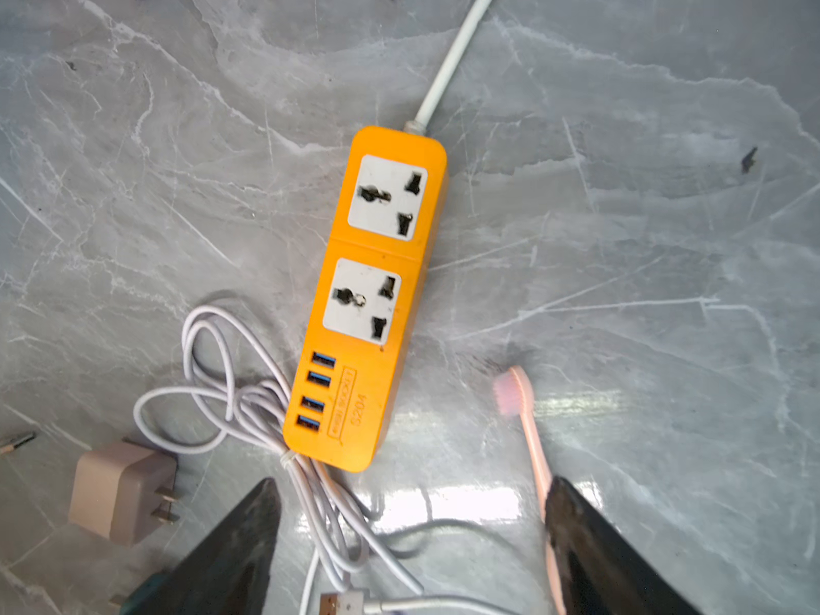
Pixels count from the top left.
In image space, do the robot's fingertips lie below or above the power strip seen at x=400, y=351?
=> below
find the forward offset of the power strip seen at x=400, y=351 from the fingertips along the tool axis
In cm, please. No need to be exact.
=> 8
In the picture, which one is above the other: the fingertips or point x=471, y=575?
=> the fingertips
